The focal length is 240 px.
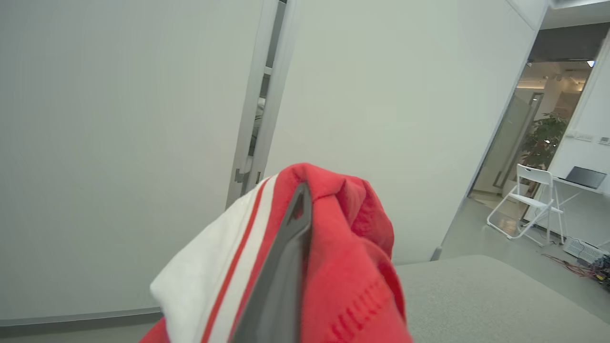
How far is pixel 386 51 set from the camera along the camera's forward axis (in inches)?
24.78

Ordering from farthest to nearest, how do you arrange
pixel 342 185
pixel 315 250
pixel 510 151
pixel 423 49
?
pixel 510 151 → pixel 423 49 → pixel 342 185 → pixel 315 250

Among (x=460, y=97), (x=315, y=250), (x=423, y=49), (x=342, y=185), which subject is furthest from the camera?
(x=460, y=97)

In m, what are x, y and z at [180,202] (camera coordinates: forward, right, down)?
(0.560, -0.300, 0.078)

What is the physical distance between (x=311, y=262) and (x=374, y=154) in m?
0.718

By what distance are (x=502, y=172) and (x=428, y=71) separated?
13.769 ft

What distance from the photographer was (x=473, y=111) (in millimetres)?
871

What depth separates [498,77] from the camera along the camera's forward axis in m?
0.865

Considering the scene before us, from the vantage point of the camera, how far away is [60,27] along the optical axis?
0.363 meters

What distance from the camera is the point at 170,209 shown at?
555 millimetres

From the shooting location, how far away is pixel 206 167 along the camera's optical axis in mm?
560

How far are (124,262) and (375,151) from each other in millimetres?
749

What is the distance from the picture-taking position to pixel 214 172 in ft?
1.878

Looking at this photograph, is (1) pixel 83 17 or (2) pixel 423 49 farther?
(2) pixel 423 49

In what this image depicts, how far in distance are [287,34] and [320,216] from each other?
0.550m

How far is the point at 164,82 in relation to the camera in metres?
0.464

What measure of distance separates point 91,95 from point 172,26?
0.200 meters

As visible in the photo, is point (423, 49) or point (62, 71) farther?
point (423, 49)

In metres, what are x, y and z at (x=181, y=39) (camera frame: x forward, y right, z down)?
(0.447, -0.241, -0.257)

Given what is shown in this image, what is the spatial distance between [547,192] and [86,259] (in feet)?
11.540

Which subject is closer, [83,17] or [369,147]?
[83,17]

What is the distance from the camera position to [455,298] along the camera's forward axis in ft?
1.681

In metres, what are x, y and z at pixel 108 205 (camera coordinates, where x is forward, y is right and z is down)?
(0.495, -0.429, 0.077)
